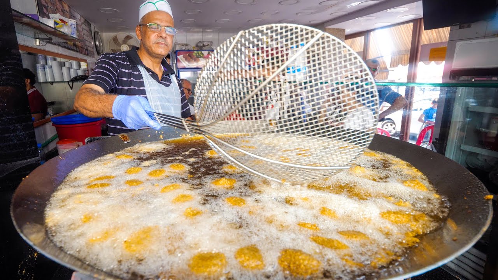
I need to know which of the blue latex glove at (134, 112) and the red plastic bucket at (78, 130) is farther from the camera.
The red plastic bucket
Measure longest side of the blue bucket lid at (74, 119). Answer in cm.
35.1 cm
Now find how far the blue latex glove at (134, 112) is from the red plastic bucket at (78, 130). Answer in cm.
149.2 cm
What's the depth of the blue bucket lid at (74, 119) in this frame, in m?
2.175 m
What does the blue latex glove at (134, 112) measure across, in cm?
10.1 cm
